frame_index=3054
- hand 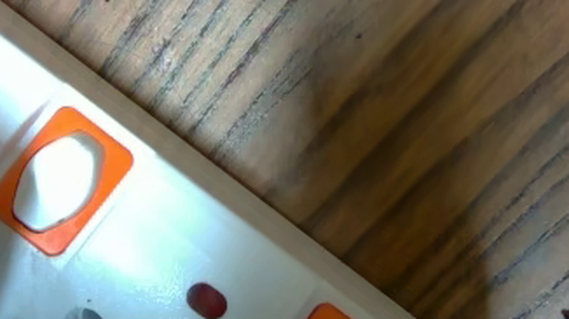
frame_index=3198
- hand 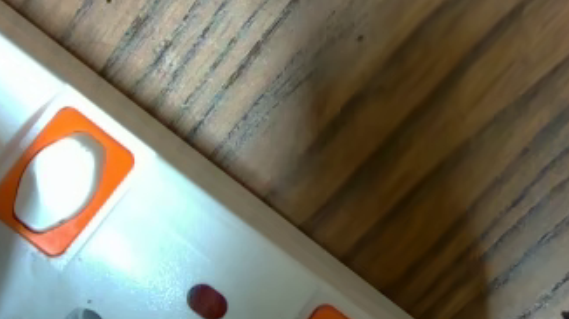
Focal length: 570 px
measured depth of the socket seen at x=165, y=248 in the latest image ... 93 mm
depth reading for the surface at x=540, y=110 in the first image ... 107 mm
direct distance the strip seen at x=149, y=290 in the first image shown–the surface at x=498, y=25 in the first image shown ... 78 mm
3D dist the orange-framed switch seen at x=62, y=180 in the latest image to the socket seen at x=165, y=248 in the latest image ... 20 mm
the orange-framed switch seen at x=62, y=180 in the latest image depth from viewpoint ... 93 mm
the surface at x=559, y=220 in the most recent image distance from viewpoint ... 110 mm
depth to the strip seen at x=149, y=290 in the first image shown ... 93 mm
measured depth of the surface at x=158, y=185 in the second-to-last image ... 95 mm
